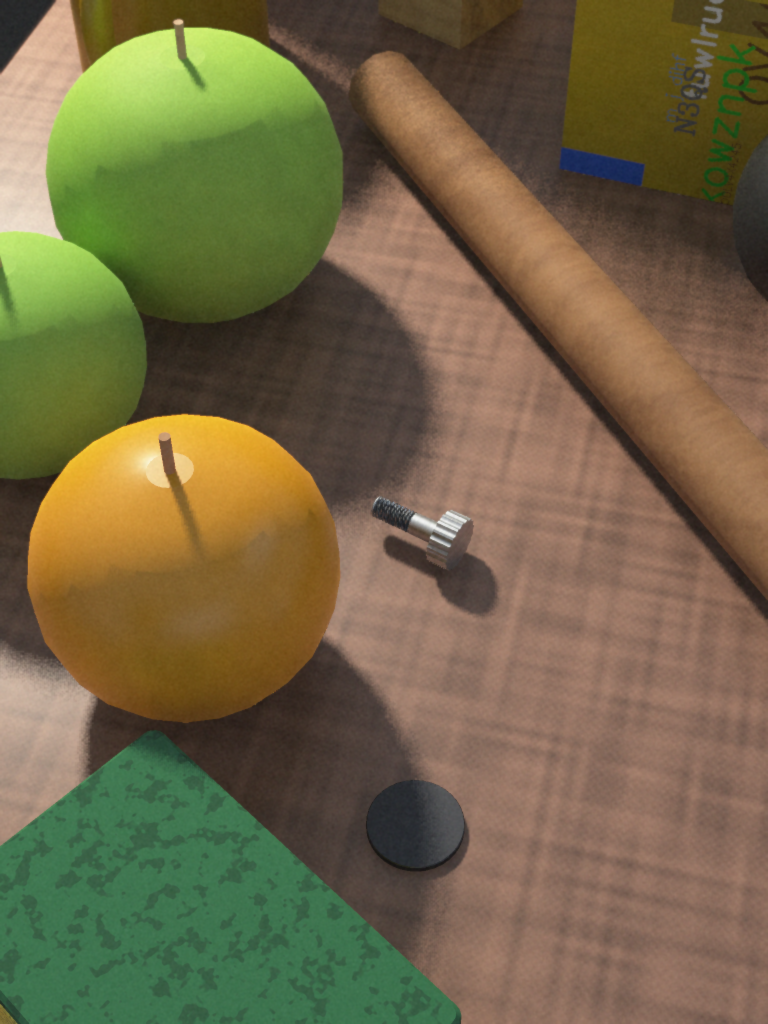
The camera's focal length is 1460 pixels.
Tell me how far into the scene the spot at pixel x=733, y=146 sits, measured from the camera. Roughly is fine. Write numbers in words.
eighteen inches
Range to the coin located at x=415, y=825? Roughly is fine. Write numbers in words.
thirteen inches
does the spot at pixel x=186, y=924 sit closer to the lens than the bolt located at x=437, y=535 does
Write 1 for yes and 0 for no.
1
What is the depth value of the spot at pixel x=542, y=599? Roughly is fine. Write numbers in words.
fourteen inches
Please estimate how far the bolt located at x=437, y=535 lies from the coin located at x=415, y=825. Roughly is fine. Write numbers in words.
three inches
For the spot at pixel x=51, y=715 and the spot at pixel x=531, y=176, which is farther from the camera?
the spot at pixel x=531, y=176
